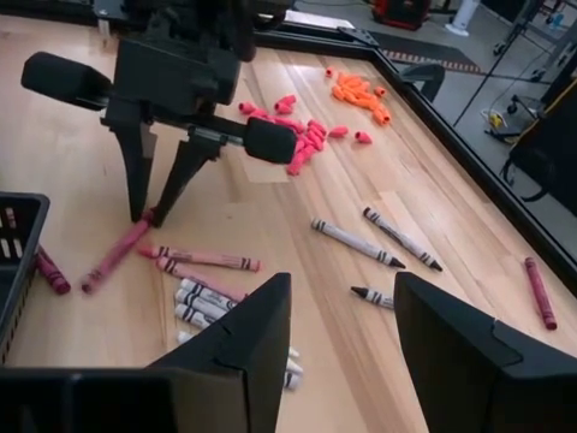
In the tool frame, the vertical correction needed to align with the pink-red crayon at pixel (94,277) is 73 mm down.
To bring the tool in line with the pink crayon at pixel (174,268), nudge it left.
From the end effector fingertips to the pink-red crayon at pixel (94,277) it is 218 mm.
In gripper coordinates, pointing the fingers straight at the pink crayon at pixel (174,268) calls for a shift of 108 mm left and 76 mm down.
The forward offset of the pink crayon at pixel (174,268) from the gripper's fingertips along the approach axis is 152 mm.
